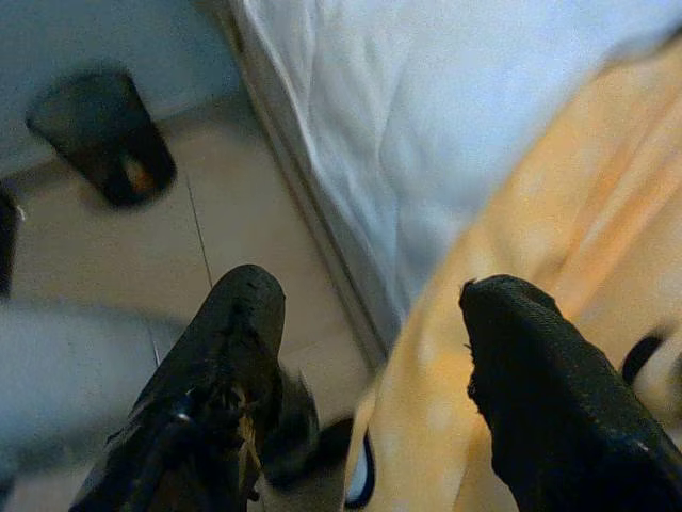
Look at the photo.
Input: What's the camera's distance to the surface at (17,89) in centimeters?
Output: 97.2 centimeters
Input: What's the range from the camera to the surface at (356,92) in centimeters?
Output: 29.6 centimeters
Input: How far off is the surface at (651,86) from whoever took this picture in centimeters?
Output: 20.4 centimeters
